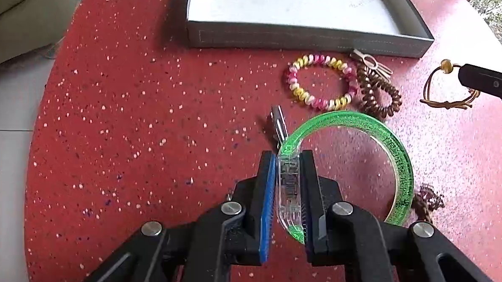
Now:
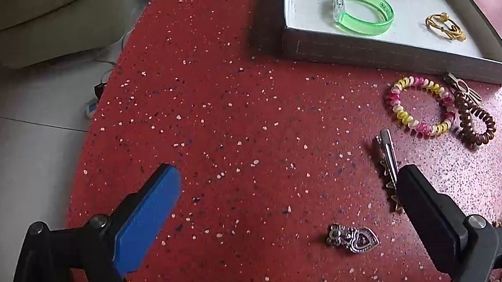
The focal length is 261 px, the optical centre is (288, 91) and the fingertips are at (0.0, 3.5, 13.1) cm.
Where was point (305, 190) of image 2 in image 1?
[204, 163]
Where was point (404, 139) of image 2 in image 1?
[300, 114]
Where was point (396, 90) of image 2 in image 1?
[294, 69]
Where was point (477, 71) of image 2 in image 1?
[387, 46]
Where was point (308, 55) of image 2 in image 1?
[211, 43]
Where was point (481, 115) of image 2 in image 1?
[387, 89]
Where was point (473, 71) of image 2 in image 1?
[383, 46]
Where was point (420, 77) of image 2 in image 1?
[321, 55]
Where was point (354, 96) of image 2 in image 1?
[252, 77]
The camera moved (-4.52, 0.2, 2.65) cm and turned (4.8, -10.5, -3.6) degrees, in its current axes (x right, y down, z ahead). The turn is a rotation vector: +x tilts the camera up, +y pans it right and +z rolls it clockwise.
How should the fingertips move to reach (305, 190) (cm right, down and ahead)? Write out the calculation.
In image 1: (204, 163)
Lens distortion: too large to triangulate
Depth by eye ≈ 16.8 cm
Right of the camera ≈ 1.2 cm
Down from the camera ≈ 6.7 cm
Offset = (right, down, depth) - fingertips = (1.2, 6.7, 16.8) - (0.0, 3.5, 13.1) = (1.2, 3.2, 3.7) cm
Would closing now pinch that exact spot? no
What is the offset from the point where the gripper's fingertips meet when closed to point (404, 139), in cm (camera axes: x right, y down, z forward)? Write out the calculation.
In image 1: (300, 114)
Lens distortion: too large to triangulate
Depth by eye ≈ 19.8 cm
Right of the camera ≈ 9.7 cm
Down from the camera ≈ 4.0 cm
Offset = (right, down, depth) - fingertips = (9.7, 4.0, 19.8) - (0.0, 3.5, 13.1) = (9.7, 0.5, 6.7) cm
Would closing now pinch that exact spot? no
